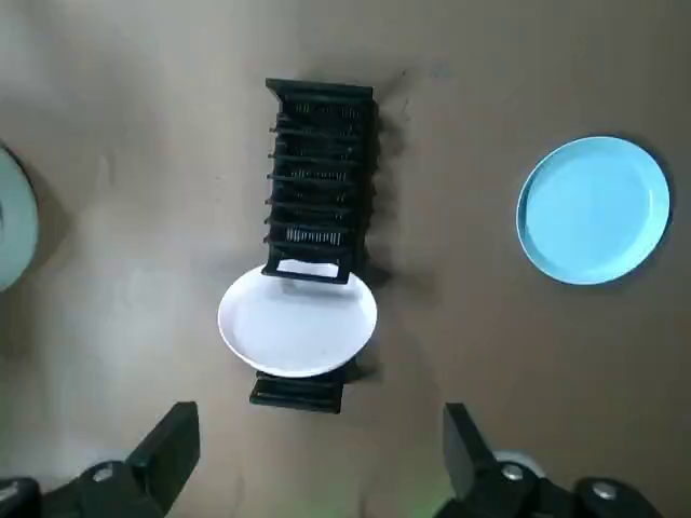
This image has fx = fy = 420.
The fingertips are 0.420 m off the work surface.
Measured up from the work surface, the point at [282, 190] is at 0.033 m.
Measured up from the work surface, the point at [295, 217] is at 0.036 m.
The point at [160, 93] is 0.000 m above the work surface.
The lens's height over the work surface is 0.560 m.
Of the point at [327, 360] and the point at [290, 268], the point at [290, 268] is lower.
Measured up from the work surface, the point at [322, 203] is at 0.036 m.
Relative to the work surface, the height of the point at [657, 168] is 0.019 m.
